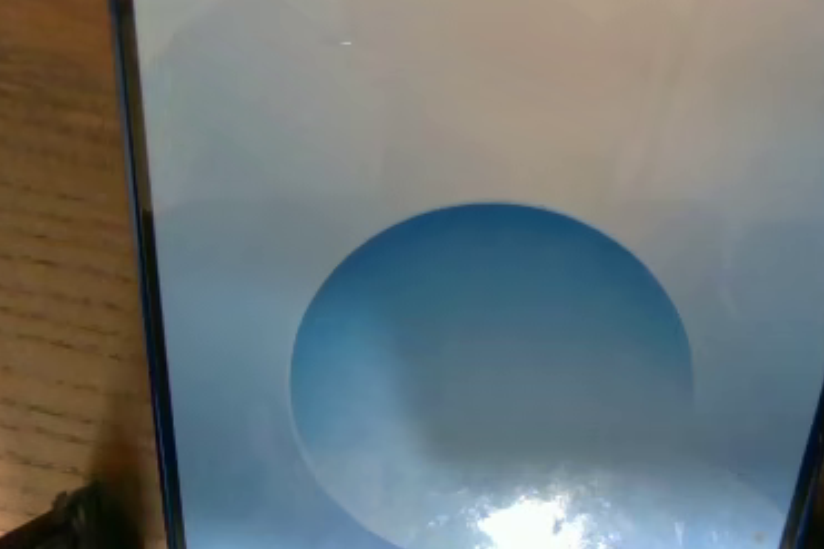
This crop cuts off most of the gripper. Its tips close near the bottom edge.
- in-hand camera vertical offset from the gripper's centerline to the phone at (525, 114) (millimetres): up by 57
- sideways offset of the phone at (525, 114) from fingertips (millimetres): right by 7
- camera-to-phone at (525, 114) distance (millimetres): 68
